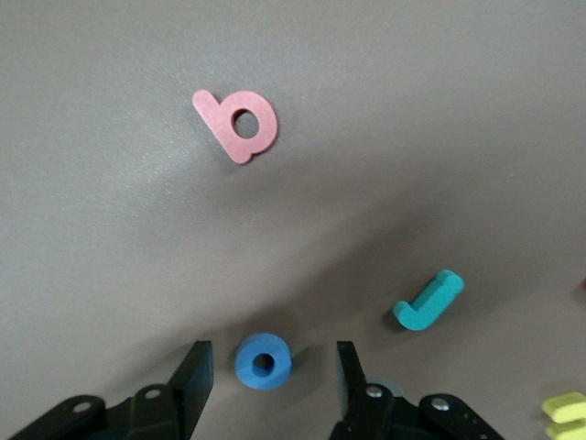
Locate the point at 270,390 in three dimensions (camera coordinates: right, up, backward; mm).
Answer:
(-12, -79, -168)

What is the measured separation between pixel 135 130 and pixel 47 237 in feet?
0.195

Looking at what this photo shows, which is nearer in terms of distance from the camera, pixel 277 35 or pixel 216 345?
pixel 277 35

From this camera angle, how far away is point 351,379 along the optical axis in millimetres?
124

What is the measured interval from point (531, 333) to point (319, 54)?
164mm

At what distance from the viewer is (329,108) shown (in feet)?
0.483

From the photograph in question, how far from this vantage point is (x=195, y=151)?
0.482 feet

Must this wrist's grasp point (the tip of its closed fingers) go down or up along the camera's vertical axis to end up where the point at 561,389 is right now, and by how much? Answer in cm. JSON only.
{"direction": "down", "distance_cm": 2.1}

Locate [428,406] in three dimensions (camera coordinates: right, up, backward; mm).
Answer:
(40, -54, -105)

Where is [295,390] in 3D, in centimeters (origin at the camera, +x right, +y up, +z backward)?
(0.0, -7.9, -16.8)

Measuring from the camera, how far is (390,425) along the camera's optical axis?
0.324ft

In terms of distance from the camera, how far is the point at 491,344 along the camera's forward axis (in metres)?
0.171

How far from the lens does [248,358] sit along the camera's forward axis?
0.157 m

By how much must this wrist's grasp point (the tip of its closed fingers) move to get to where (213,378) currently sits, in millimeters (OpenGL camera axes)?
(-28, -10, 0)

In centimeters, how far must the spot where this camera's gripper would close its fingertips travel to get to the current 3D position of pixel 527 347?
12.5

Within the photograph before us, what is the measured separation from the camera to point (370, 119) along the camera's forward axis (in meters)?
0.149

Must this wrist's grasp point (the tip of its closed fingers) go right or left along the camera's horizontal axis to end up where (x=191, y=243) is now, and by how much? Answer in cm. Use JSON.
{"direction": "left", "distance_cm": 3.5}

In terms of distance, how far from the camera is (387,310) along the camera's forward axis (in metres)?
0.165

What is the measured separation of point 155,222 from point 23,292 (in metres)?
0.066

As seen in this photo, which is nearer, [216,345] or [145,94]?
[145,94]

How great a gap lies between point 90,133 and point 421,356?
17.7 cm

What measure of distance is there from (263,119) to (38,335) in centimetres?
13.6

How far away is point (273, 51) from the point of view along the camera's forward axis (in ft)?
0.466

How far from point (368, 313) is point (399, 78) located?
104mm
